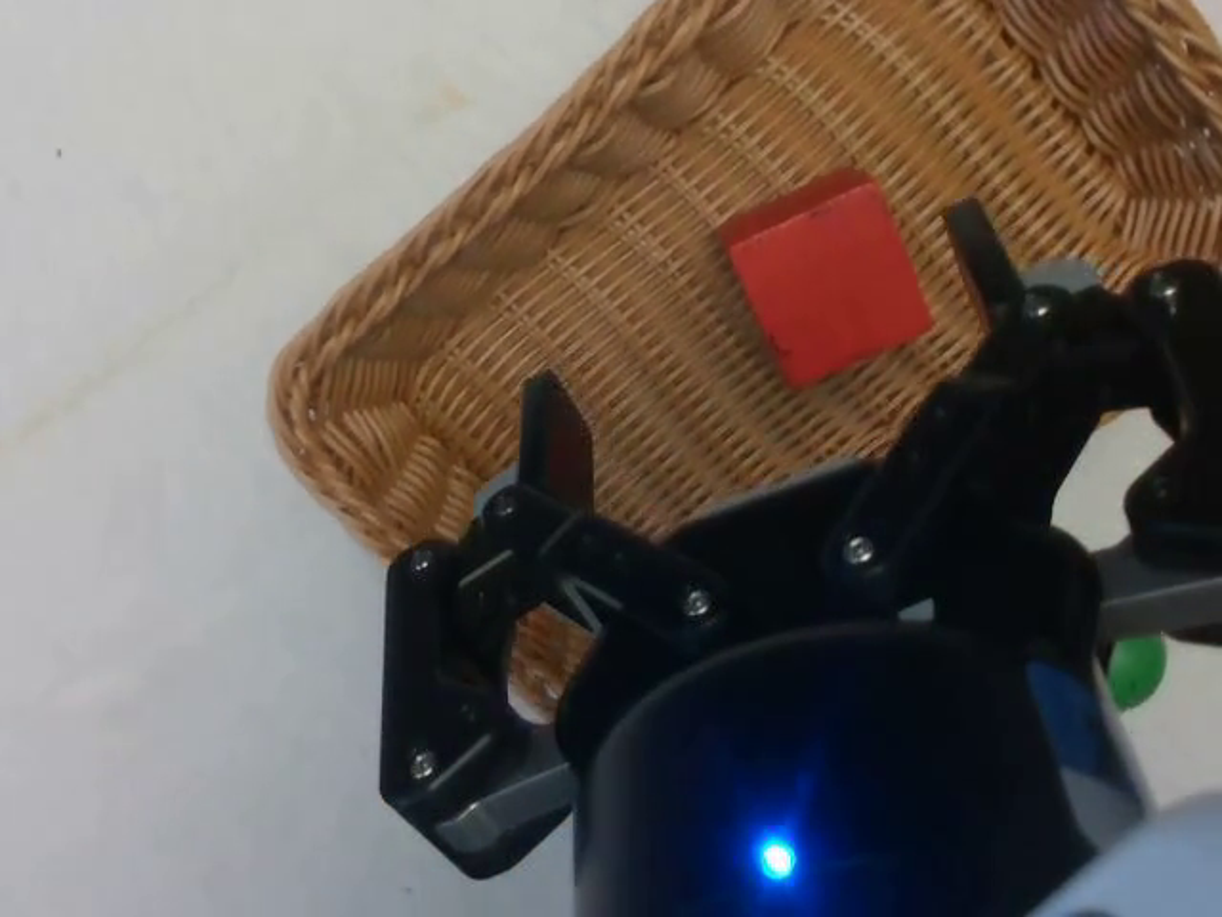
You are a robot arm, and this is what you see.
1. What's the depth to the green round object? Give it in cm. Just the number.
43.6
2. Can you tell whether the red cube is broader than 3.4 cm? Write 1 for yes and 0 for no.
1
